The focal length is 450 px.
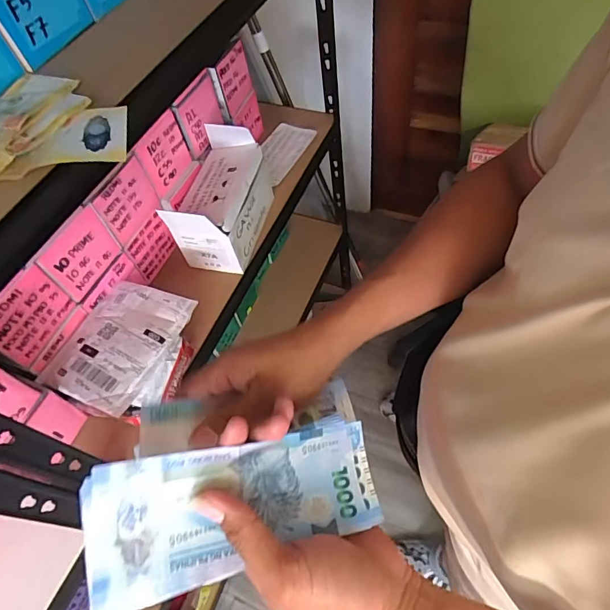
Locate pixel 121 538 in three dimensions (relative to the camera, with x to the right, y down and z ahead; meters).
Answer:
(-0.099, 0.126, 0.259)

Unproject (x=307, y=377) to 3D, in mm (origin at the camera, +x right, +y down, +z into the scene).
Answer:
(3, 53, 347)

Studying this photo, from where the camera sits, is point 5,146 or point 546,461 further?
point 5,146

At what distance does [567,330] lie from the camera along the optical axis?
22.4cm

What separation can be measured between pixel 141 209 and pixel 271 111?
1.314 ft

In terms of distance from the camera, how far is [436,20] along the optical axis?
1.073 meters

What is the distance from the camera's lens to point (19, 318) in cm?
51.4

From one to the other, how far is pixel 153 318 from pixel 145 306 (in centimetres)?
2.5

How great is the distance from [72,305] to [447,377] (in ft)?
1.532

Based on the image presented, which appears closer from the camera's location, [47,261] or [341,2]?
[47,261]

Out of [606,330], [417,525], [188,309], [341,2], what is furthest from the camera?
[417,525]

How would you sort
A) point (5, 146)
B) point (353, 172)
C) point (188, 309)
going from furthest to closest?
point (353, 172) → point (188, 309) → point (5, 146)

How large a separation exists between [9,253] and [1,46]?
0.210 meters

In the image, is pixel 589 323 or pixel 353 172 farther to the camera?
pixel 353 172

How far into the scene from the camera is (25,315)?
521 mm

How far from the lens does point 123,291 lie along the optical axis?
0.619m

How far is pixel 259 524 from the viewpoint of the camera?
26.5 centimetres

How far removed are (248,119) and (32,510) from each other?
0.664 m

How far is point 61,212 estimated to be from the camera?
13.57 inches

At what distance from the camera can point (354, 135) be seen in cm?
156.0

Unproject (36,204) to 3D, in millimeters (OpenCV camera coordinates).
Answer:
(-196, -75, 330)

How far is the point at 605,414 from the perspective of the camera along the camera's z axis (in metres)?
0.194

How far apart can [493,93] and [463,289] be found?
0.843 metres
